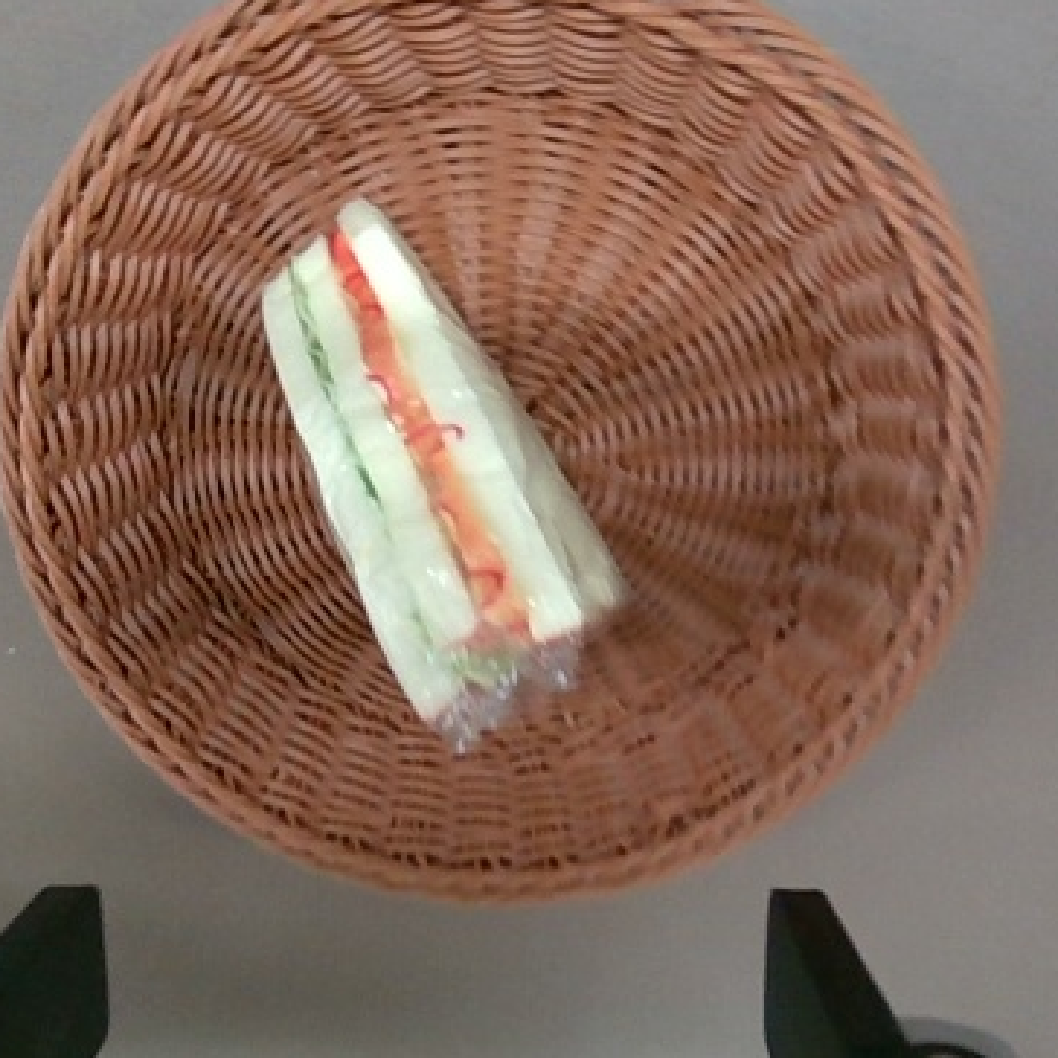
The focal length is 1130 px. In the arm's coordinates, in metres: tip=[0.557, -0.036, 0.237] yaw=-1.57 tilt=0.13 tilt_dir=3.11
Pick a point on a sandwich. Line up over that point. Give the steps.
Sandwich: pixel (428, 498)
Spot straight below the gripper: (475, 632)
Offset right in the picture ≈ -0.012 m
Offset up in the picture ≈ 0.025 m
Picture right, in the arm's axes = (cos(yaw), sin(yaw)) = (cos(-1.57), sin(-1.57)) = (0.001, -1.000)
Picture up, in the arm's axes = (-sin(yaw), cos(yaw)) = (1.000, 0.001)
Move = offset right × picture right + offset up × picture up = -0.012 × (0.001, -1.000) + 0.025 × (1.000, 0.001) = (0.025, 0.012) m
Goal = tip + move = (0.557, -0.036) + (0.025, 0.012) = (0.582, -0.024) m
Distance to move = √(0.025² + 0.012²) = 0.028 m
Lined up already (within 0.02 m)? 0.028 ≥ 0.02, so no
